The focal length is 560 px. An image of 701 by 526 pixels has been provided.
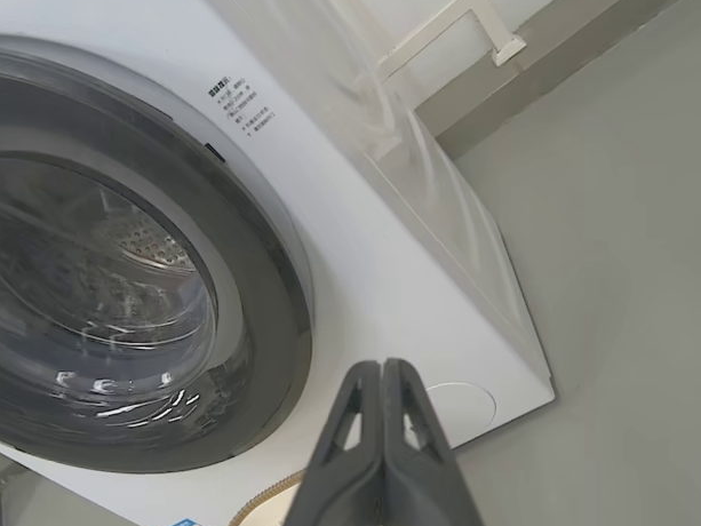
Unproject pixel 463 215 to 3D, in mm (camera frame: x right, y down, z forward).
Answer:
(140, -59, 701)

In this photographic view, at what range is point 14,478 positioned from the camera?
6.652 ft

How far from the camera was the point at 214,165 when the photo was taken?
39.9 centimetres

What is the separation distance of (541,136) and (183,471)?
0.835 metres

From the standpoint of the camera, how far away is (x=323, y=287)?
508 mm

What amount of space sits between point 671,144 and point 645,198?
4.11 inches

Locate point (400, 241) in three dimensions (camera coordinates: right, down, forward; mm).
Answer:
(42, -18, 478)

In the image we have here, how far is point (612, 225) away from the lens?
743mm

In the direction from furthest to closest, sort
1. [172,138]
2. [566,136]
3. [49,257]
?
[566,136] > [49,257] > [172,138]

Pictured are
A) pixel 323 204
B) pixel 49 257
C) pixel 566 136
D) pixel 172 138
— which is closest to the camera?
pixel 172 138

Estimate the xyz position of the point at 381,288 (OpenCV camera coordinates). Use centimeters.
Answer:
(2.7, 2.3, 50.8)

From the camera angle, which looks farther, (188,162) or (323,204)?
(323,204)

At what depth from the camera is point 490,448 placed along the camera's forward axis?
62.8cm

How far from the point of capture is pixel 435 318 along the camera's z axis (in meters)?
0.526

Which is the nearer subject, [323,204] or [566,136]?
[323,204]

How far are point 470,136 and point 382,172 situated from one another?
72.5 cm

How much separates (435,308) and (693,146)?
1.577 feet

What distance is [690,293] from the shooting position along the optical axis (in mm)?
587

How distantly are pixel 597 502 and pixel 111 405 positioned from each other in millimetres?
498

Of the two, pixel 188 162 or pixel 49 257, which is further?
pixel 49 257

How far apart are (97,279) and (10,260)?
86 mm

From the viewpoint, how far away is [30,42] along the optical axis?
1.295 ft

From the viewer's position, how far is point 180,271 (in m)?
0.532
